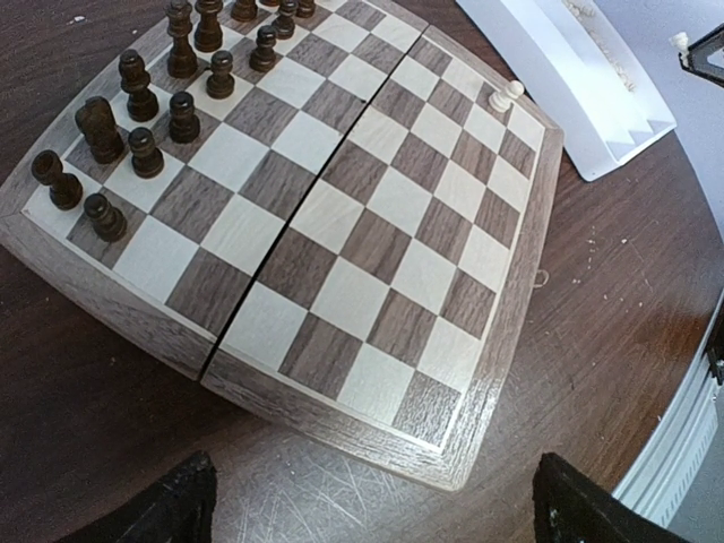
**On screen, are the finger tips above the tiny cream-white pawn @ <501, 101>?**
no

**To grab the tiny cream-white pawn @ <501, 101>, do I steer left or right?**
right

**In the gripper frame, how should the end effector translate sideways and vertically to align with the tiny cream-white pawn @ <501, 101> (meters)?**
right 0.089 / up 0.106

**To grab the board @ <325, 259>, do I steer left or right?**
left

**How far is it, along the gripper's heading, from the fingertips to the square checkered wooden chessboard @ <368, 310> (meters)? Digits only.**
0.096

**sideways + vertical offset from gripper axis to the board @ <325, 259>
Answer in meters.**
left 0.025 / up 0.023

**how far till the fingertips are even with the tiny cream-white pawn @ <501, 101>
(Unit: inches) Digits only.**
8.3

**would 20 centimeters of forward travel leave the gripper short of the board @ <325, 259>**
no

